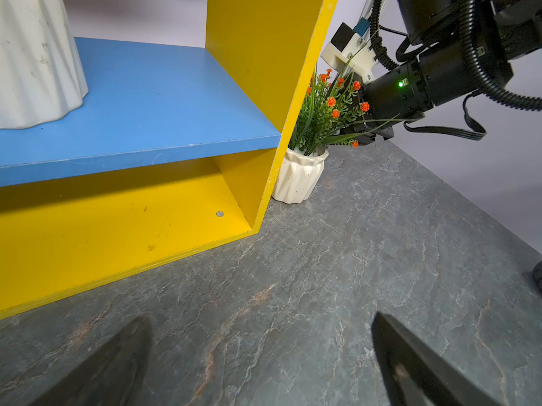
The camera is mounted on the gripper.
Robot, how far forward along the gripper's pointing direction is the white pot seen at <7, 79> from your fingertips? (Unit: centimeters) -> About 7.5cm.
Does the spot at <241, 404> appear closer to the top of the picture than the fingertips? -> No.
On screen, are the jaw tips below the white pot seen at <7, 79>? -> Yes.
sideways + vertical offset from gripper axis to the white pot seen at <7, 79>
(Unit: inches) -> Left: 5.3in, then up: 3.4in.
